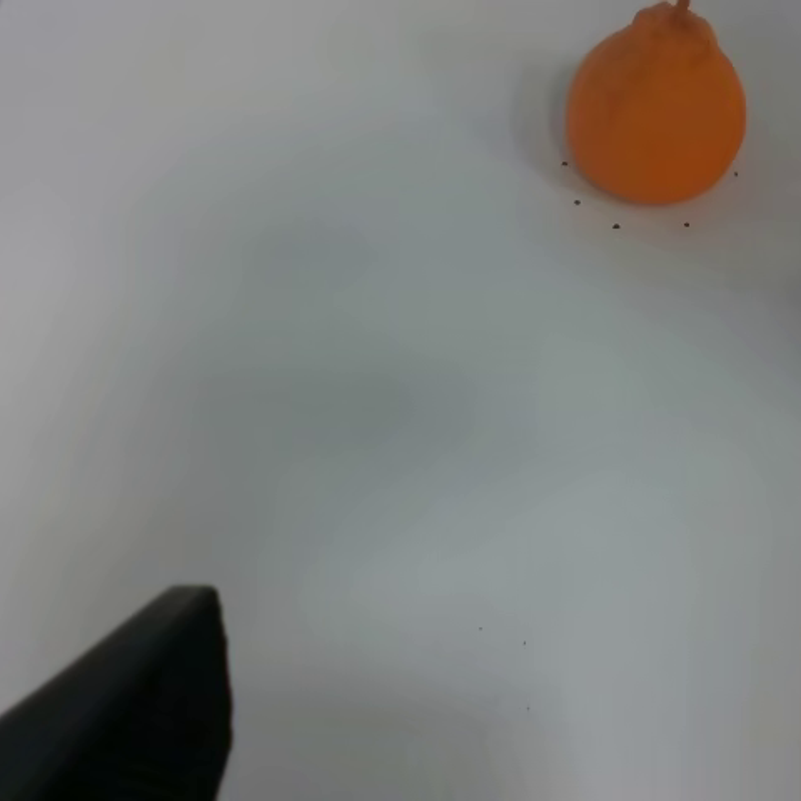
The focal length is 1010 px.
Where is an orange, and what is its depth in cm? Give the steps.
Position in the image: (656, 114)
Edges: (580, 174), (728, 58)
Apparent span = √((728 - 580)² + (174 - 58)²) = 188 px
True span ≈ 8.0 cm
Depth = focal length × true span / apparent span = 1010 × 8.0 / 188 = 43.0 cm
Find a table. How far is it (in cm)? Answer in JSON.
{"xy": [474, 434], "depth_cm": 40.2}
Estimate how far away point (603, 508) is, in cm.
38.7
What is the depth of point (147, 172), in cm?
48.8
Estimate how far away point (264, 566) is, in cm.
37.0
